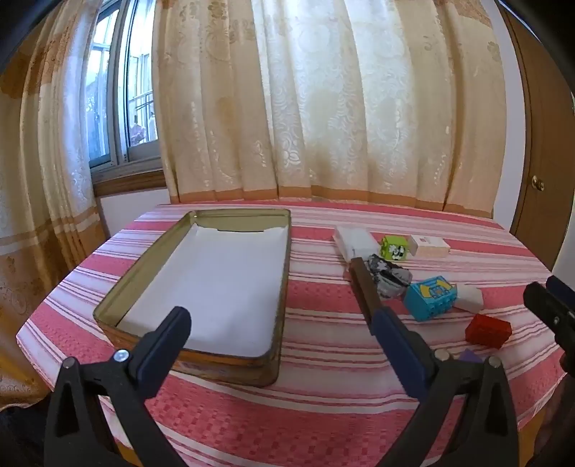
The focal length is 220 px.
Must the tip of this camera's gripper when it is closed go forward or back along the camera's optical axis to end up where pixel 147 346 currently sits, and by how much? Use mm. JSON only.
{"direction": "back", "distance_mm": 62}

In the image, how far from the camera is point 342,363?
183 mm

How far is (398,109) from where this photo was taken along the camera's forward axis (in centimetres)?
41.3

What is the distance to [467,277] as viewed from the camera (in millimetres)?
273

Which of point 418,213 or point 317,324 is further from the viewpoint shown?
point 418,213

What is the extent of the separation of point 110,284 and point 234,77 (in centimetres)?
52.2

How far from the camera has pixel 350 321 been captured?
228mm

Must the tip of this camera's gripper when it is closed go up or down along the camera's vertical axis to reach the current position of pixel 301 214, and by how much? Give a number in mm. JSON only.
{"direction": "up", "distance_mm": 106}

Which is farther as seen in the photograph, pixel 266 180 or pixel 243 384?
pixel 266 180

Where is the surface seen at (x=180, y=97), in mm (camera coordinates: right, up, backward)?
(-269, 394, -439)

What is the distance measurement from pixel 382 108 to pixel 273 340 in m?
0.564

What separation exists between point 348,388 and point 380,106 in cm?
58.1

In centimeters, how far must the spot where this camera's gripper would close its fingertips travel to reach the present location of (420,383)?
9.1

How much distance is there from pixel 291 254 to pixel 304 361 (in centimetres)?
19.0

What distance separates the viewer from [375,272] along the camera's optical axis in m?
0.248

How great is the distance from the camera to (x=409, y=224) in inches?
17.99

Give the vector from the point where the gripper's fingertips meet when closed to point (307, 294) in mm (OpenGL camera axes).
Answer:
(33, -26, -141)

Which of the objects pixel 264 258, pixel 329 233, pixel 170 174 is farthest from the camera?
pixel 170 174

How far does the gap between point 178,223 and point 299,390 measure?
0.321 m

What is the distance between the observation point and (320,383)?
0.542 ft

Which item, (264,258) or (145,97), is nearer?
(264,258)

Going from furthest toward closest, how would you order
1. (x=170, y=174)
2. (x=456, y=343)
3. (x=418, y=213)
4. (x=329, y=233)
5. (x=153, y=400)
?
1. (x=170, y=174)
2. (x=418, y=213)
3. (x=329, y=233)
4. (x=456, y=343)
5. (x=153, y=400)

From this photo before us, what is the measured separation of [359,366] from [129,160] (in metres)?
1.006

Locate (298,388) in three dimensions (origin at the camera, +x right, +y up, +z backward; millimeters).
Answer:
(14, -124, -163)

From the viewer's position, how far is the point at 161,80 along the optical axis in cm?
41.0

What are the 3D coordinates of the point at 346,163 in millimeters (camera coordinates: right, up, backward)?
(166, 210, -514)

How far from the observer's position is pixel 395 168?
505 millimetres
